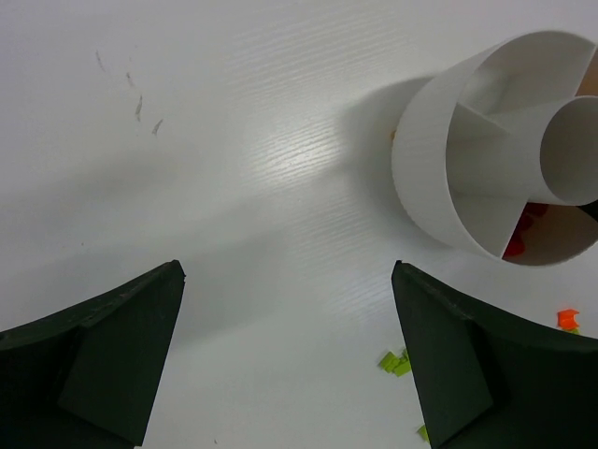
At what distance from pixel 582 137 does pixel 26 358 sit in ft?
0.954

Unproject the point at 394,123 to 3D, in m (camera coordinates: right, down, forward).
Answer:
(0.077, -0.084, 0.303)

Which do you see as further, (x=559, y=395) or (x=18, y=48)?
(x=18, y=48)

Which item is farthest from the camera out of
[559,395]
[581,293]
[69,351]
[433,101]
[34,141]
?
[581,293]

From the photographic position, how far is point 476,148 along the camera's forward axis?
0.244m

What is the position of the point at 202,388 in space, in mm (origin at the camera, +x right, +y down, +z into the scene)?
(-82, 134, 298)

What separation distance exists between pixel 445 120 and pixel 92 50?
0.238 metres

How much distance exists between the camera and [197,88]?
26.8cm

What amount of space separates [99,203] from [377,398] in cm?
28.6

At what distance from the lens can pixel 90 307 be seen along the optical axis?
0.097 m

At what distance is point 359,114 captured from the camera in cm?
29.6

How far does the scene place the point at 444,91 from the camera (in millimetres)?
219

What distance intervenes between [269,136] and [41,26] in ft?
0.546

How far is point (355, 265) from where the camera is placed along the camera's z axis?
0.313 m

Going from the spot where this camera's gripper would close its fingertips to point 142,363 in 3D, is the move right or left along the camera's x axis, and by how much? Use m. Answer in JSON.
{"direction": "left", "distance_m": 0.043}

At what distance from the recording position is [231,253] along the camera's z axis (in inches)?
11.35

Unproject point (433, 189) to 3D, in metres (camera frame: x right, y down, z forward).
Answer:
(0.082, -0.022, 0.229)

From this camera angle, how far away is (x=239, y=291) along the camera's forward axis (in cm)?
29.4

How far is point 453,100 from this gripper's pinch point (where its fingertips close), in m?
0.141

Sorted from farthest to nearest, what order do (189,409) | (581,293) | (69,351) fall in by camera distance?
(581,293) → (189,409) → (69,351)

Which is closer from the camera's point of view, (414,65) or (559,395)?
(559,395)

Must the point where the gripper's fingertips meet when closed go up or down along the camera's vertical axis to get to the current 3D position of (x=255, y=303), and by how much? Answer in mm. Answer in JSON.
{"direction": "down", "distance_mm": 45}

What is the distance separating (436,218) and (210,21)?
0.213 m

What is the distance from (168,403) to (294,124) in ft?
0.803

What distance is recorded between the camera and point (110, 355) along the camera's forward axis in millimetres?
95

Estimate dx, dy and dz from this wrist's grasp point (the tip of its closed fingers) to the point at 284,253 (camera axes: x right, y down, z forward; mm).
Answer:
(-8, 5, 149)

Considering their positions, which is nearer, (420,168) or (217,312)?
(420,168)
